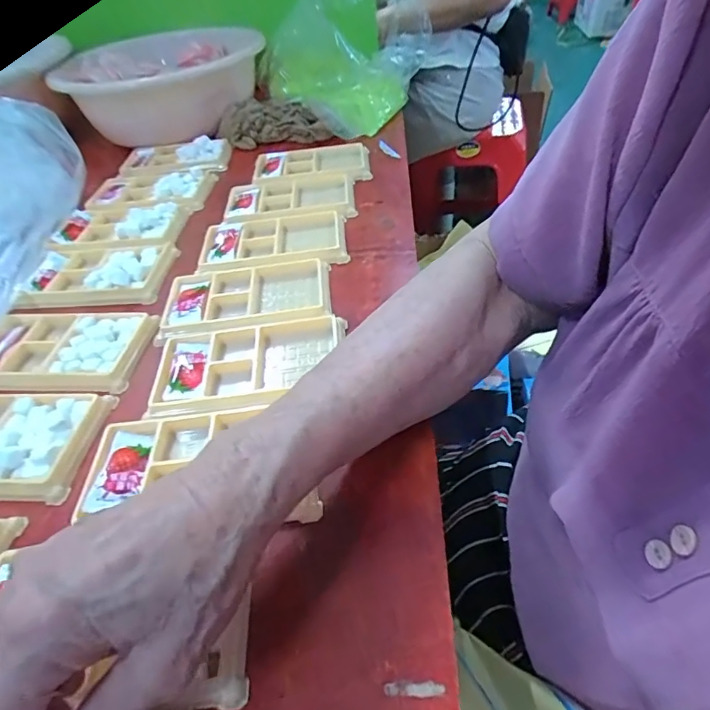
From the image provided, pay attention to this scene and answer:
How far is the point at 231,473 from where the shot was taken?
0.19 m

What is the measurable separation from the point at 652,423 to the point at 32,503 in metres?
0.33

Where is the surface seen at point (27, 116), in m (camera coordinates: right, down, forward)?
(-0.336, -0.244, 0.502)

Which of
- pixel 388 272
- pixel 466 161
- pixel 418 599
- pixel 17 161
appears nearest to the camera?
pixel 418 599

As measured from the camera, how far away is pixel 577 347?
0.26 meters

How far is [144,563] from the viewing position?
6.55 inches

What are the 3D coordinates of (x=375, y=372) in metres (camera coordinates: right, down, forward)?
(0.010, 0.008, 0.236)

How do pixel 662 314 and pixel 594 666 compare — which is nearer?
pixel 662 314

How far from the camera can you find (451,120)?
3.396 feet

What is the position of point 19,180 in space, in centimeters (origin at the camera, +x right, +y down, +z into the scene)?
(-33.5, -17.4, 48.9)

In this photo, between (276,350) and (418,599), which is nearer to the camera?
(418,599)

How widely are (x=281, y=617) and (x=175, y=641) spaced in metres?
0.07

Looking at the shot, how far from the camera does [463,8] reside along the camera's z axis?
864 mm

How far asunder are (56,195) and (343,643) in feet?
1.70

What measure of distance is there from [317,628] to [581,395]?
17.0 cm

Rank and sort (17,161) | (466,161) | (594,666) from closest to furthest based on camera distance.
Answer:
1. (594,666)
2. (17,161)
3. (466,161)

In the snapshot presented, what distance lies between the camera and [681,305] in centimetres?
19.4

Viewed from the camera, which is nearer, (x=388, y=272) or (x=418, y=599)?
(x=418, y=599)

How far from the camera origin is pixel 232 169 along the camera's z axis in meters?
0.60

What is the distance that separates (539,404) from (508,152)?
1078 millimetres

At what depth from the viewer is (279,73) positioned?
0.67 meters

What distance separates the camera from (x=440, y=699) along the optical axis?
201 millimetres

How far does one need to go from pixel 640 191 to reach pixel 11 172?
0.55 metres
